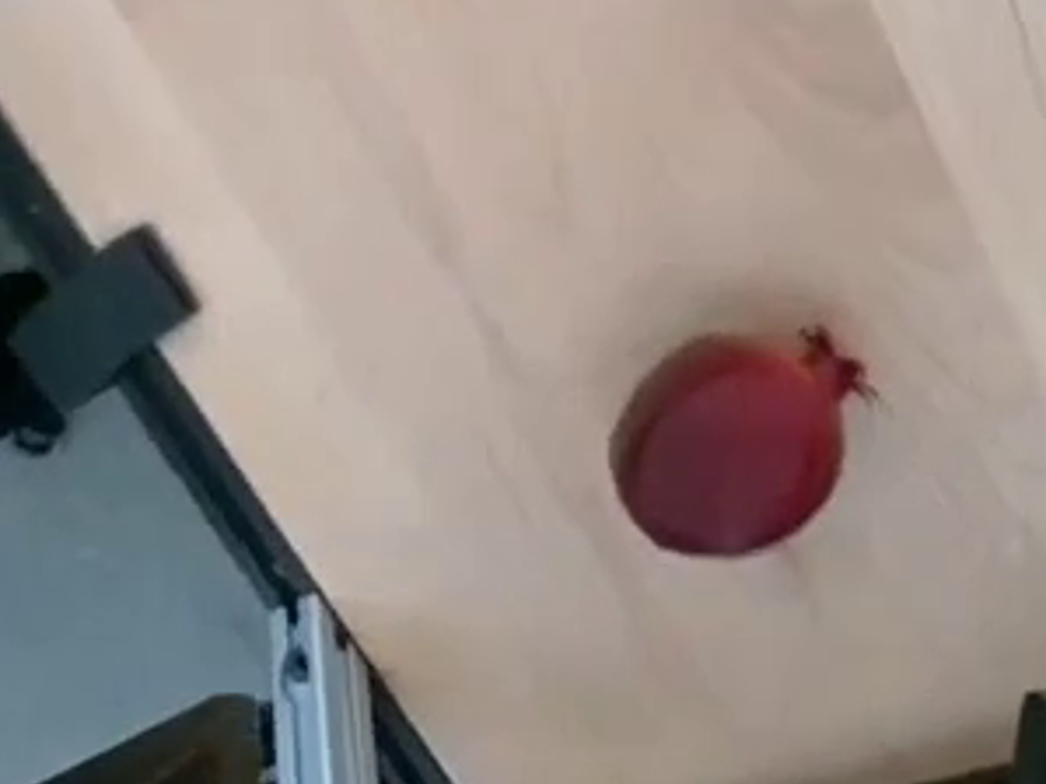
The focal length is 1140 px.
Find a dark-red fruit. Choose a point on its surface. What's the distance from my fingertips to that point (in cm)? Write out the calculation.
Where the fingertips would meet: at (637, 738), depth ≈ 10.9 cm
Dark-red fruit: at (732, 446), depth ≈ 21.5 cm
Forward = object depth - fingertip depth = 21.5 - 10.9 = 10.6 cm
Right of the fingertips ≈ 2.8 cm
Down from the fingertips ≈ -3.7 cm
Total distance = √(forward² + right² + down²) = √(10.6² + 2.8² + (-3.7)²) = 11.6 cm
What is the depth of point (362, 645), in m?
0.315
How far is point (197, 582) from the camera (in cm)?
127.1
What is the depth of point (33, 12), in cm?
26.1
